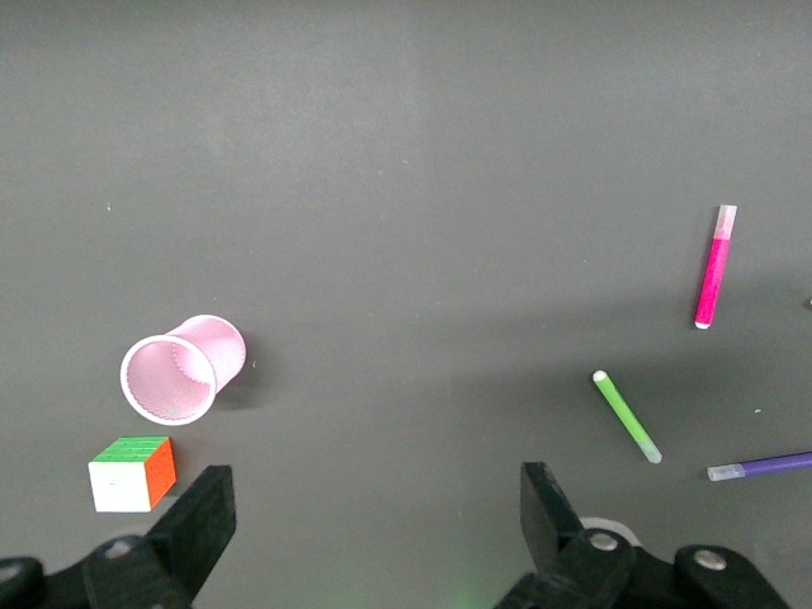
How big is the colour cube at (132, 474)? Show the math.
Real span ≈ 8.3 cm
Edge pixels: (132, 437), (132, 511)
Apparent span = 511 - 437 = 74 px
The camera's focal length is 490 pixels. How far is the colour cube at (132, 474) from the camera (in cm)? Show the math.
Distance from the camera = focal length · real span / apparent span = 490 · 8.3 / 74 = 55.0 cm
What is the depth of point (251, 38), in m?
0.482
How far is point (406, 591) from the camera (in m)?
0.622
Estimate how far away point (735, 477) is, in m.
0.570
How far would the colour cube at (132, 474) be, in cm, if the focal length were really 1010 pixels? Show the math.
Distance from the camera = focal length · real span / apparent span = 1010 · 8.3 / 74 = 113.3 cm
